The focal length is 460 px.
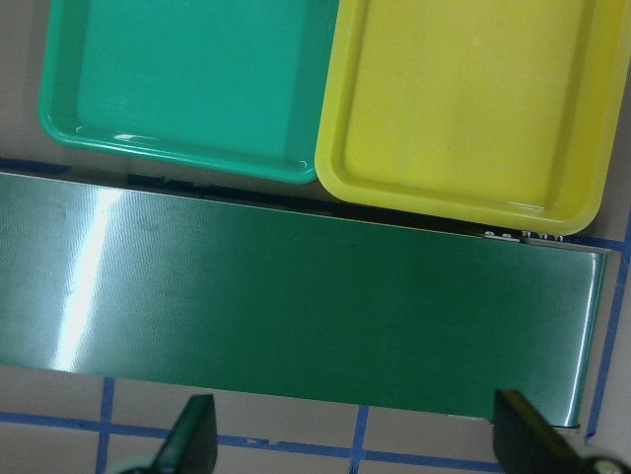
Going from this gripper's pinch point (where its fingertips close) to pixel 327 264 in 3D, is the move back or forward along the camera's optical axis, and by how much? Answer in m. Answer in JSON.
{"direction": "forward", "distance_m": 0.206}

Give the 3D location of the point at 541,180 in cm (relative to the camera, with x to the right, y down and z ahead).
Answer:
(21.2, -5.4, 43.4)

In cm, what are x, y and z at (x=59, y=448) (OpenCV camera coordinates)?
(-24.8, 20.3, 43.8)

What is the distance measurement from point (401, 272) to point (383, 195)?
0.241 feet

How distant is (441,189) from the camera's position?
430mm

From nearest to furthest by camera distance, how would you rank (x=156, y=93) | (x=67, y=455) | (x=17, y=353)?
(x=17, y=353) → (x=156, y=93) → (x=67, y=455)

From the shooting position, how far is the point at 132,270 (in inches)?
14.17

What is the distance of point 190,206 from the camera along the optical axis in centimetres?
35.6

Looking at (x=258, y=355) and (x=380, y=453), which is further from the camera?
(x=380, y=453)

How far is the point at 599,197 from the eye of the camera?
0.410 meters

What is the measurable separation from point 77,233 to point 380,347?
25.5 centimetres

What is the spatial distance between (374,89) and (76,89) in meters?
0.264

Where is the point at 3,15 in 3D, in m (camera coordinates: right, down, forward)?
(-0.276, -0.195, 0.399)

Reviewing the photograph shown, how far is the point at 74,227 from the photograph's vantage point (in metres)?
0.354

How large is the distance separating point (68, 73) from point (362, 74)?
25.6 centimetres

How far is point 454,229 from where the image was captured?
42.6cm

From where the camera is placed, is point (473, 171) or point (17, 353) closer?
point (17, 353)

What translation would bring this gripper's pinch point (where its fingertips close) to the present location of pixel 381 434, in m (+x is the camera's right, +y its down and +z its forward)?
(0.051, 0.136, 0.292)

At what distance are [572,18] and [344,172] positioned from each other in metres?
0.254

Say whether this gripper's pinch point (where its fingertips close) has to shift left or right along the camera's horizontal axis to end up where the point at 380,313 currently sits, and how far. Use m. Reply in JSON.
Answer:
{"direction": "right", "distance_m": 0.039}

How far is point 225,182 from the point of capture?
42.2cm

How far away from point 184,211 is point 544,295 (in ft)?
0.979

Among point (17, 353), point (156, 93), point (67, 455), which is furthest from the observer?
point (67, 455)

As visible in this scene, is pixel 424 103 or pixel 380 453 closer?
pixel 424 103

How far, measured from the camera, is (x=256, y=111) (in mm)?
415

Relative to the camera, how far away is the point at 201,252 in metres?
0.361

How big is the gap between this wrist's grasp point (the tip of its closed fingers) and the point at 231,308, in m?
0.222
